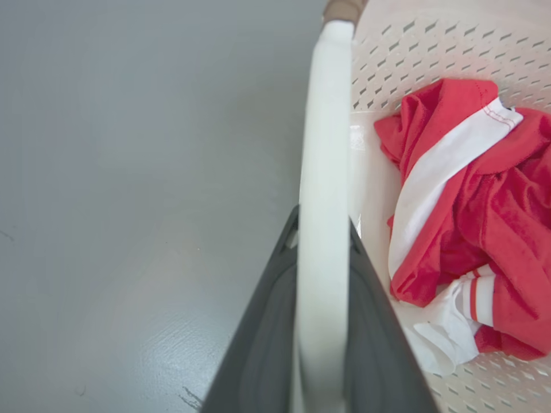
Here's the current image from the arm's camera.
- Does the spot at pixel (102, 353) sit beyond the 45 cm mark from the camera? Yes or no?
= no
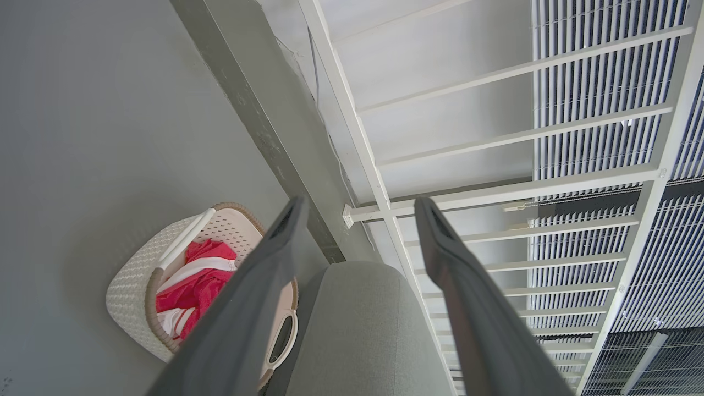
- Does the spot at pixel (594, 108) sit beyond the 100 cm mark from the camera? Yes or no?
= no
